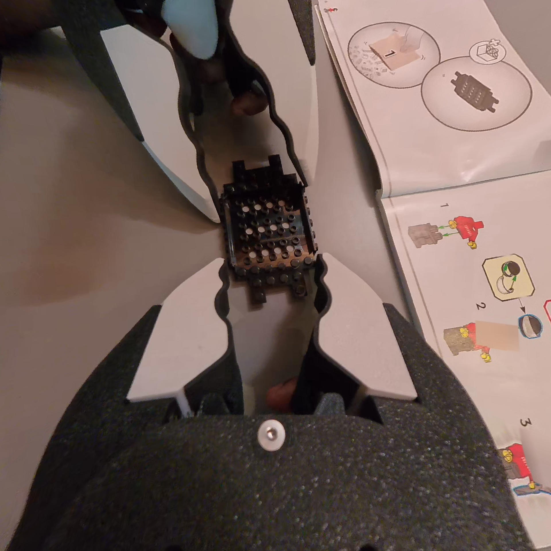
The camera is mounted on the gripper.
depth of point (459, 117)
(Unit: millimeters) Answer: Maybe 166 millimeters.
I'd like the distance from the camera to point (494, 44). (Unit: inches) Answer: 7.1 inches.
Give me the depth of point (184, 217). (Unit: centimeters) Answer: About 15.4 centimeters from the camera.
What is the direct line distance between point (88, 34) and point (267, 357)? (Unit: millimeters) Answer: Straight line: 170 millimeters.
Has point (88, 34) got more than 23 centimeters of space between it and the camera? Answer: no
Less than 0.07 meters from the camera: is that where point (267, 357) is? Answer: no
